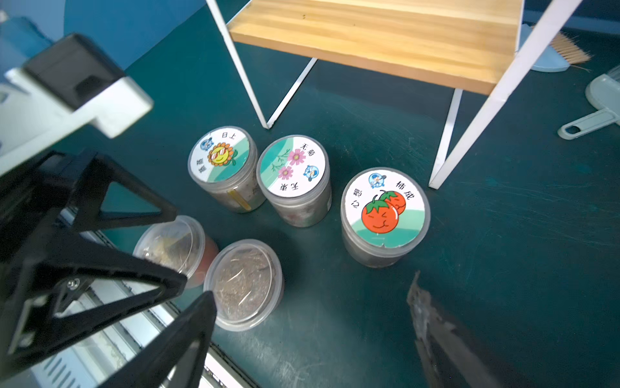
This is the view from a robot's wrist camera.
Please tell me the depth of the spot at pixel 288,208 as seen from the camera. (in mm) approx. 251 millimeters
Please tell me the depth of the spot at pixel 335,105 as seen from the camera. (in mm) approx. 410 millimeters
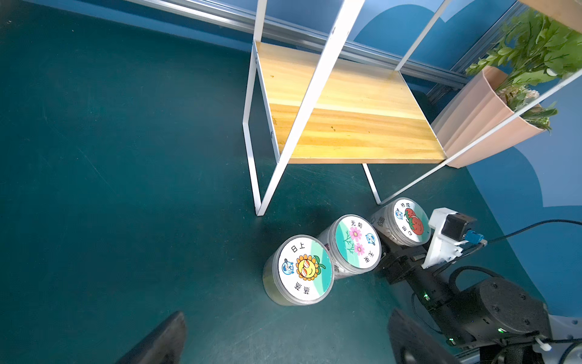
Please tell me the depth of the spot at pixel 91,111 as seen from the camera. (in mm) approx. 337 millimeters
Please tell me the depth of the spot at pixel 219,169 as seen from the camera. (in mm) approx. 365 millimeters
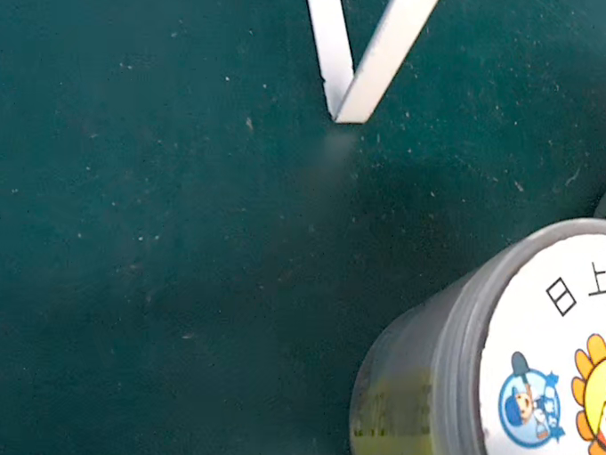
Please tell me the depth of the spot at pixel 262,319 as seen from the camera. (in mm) approx. 191 millimeters
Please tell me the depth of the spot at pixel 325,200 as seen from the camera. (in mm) approx. 204 millimeters
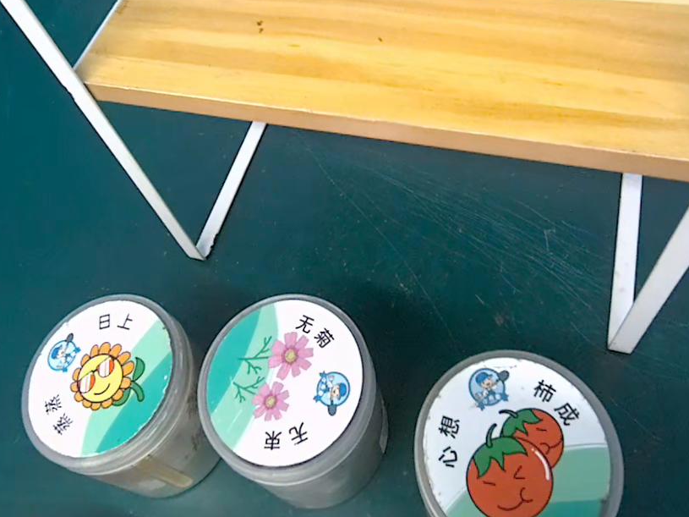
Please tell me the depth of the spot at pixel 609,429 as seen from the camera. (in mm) approx. 245 millimeters
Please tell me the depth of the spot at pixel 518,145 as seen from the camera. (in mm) approx. 232 millimeters
